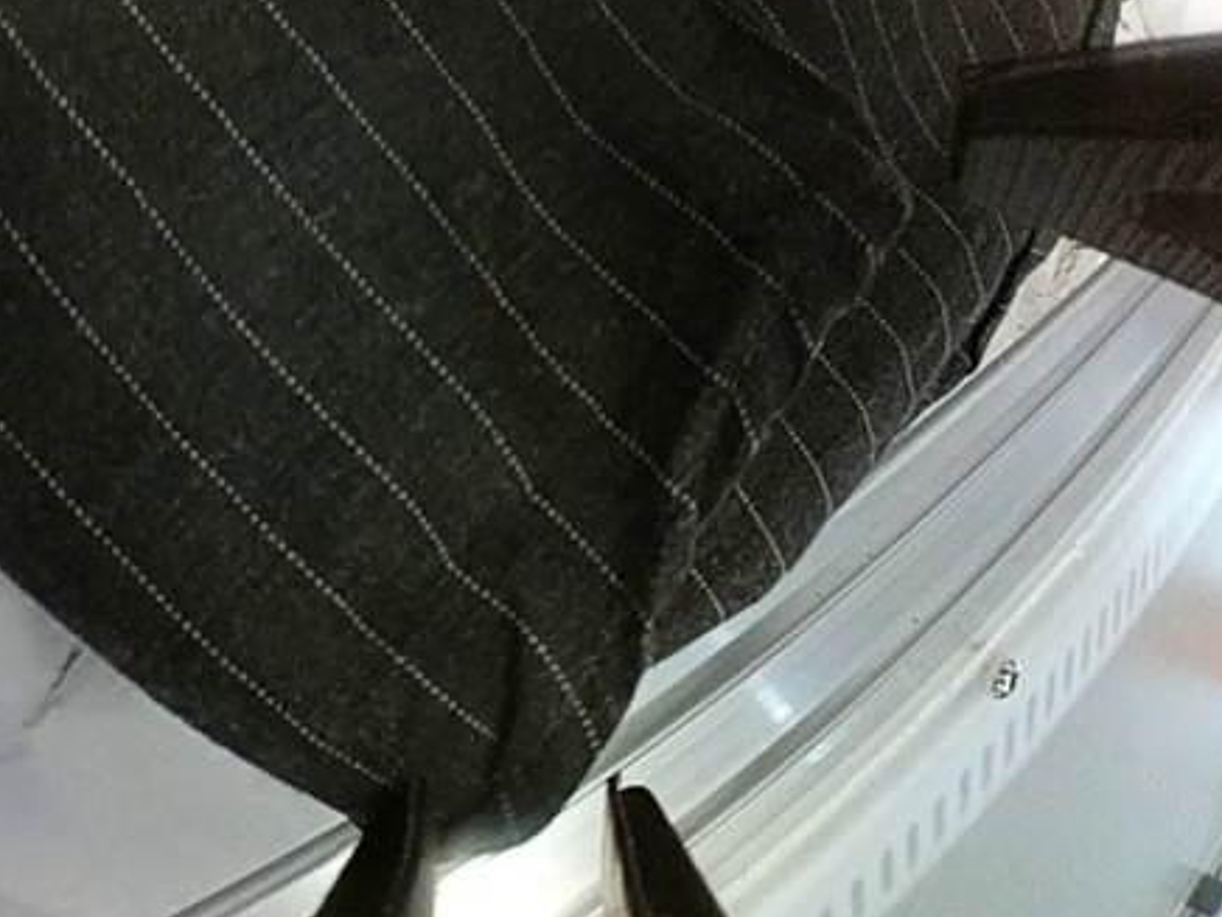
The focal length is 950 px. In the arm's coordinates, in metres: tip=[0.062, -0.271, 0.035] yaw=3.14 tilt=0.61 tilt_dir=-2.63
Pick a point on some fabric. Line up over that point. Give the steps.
Fabric: pixel (320, 121)
Spot straight below the gripper: (439, 752)
Offset right in the picture ≈ -0.009 m
Offset up in the picture ≈ 0.075 m
Picture right, in the arm's axes = (cos(yaw), sin(yaw)) = (cos(3.14), sin(3.14)) = (-1.000, 0.002)
Picture up, in the arm's axes = (-sin(yaw), cos(yaw)) = (-0.002, -1.000)
Move = offset right × picture right + offset up × picture up = -0.009 × (-1.000, 0.002) + 0.075 × (-0.002, -1.000) = (0.009, -0.075) m
Target = tip + move = (0.062, -0.271) + (0.009, -0.075) = (0.071, -0.346) m
Length of the move = √(0.009² + (-0.075)²) = 0.076 m
Already lined up (within 0.02 m)? 0.076 ≥ 0.02, so no
